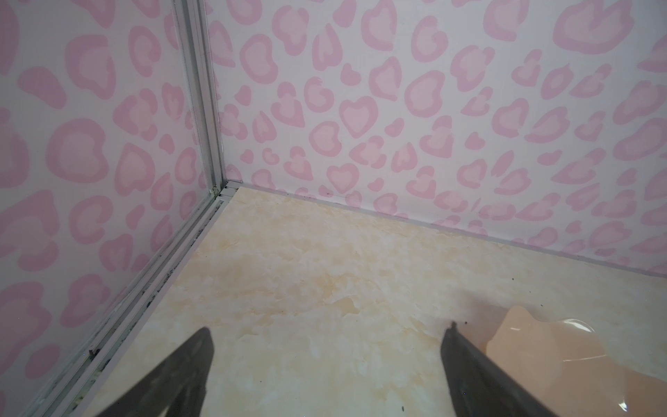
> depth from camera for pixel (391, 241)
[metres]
That's 0.48 metres.
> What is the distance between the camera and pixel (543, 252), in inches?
The camera is 21 inches from pixel (543, 252).
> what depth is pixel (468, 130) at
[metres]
Close to 0.44 metres.
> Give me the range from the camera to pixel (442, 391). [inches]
12 inches, roughly.
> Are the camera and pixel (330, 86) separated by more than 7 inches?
yep
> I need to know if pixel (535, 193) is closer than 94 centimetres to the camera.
yep
